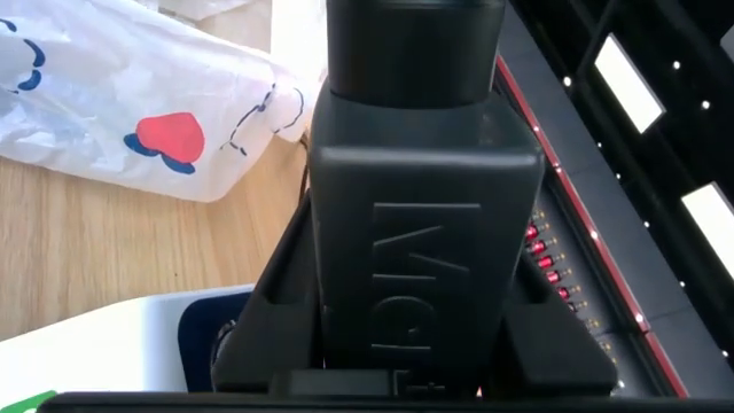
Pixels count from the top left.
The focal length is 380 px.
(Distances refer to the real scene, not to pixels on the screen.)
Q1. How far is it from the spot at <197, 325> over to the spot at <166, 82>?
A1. 3.8 in.

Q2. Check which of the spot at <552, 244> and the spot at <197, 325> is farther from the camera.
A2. The spot at <552, 244>.

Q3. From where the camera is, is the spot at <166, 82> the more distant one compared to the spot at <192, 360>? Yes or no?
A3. Yes.

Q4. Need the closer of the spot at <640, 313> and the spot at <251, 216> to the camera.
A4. The spot at <251, 216>.

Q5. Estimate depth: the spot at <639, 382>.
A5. 64.6 in.

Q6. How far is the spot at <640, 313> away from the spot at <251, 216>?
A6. 76.2 in.

